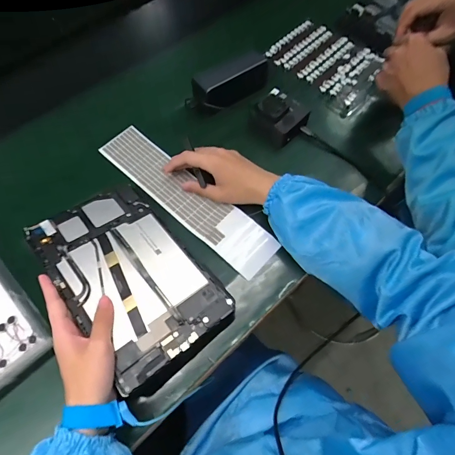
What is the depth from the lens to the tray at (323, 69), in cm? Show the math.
Edge pixels: (290, 30), (378, 99)
True size parallel to the image plane ≈ 20.1 cm
Size in pixels = √((378 - 290)² + (99 - 30)²) = 112 px
Focal length ≈ 330 px
Depth = focal length · true size / size in pixels = 330 · 20.1 / 112 = 59.2 cm
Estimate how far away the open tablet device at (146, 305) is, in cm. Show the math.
Edge pixels: (61, 211), (166, 381)
True size parallel to the image plane ≈ 24.1 cm
Size in pixels = √((166 - 61)² + (381 - 211)²) = 200 px
Depth = focal length · true size / size in pixels = 330 · 24.1 / 200 = 39.8 cm
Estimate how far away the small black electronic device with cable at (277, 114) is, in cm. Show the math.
Edge pixels: (261, 98), (297, 134)
True size parallel to the image plane ≈ 8.0 cm
Size in pixels = √((297 - 261)² + (134 - 98)²) = 51 px
Depth = focal length · true size / size in pixels = 330 · 8.0 / 51 = 51.8 cm
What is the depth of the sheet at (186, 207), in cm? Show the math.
Edge pixels: (115, 136), (265, 264)
True size parallel to the image plane ≈ 29.5 cm
Size in pixels = √((265 - 115)² + (264 - 136)²) = 197 px
Depth = focal length · true size / size in pixels = 330 · 29.5 / 197 = 49.4 cm
